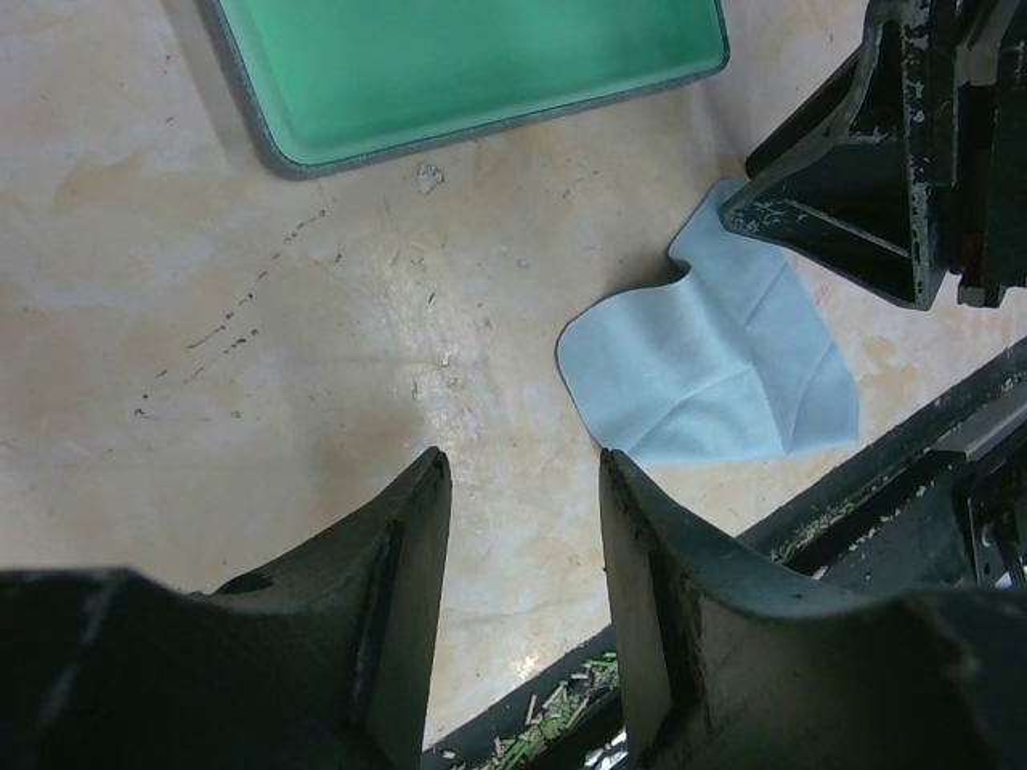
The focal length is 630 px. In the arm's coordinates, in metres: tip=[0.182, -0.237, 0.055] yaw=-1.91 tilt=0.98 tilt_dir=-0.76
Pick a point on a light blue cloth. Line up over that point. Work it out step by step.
Light blue cloth: at (718, 364)
Spot straight below the gripper: (449, 448)
Error right in the image ≈ 0.105 m
Error up in the image ≈ 0.025 m
Image right, in the arm's axes = (cos(yaw), sin(yaw)) = (cos(-1.91), sin(-1.91)) = (-0.333, -0.943)
Image up, in the arm's axes = (-sin(yaw), cos(yaw)) = (0.943, -0.333)
Move = error right · image right + error up · image up = 0.105 · (-0.333, -0.943) + 0.025 · (0.943, -0.333) = (-0.011, -0.107) m
Target = tip + move = (0.182, -0.237) + (-0.011, -0.107) = (0.171, -0.344) m
Distance to move = √((-0.011)² + (-0.107)²) = 0.108 m
Lined up already (within 0.02 m)? 0.108 ≥ 0.02, so no
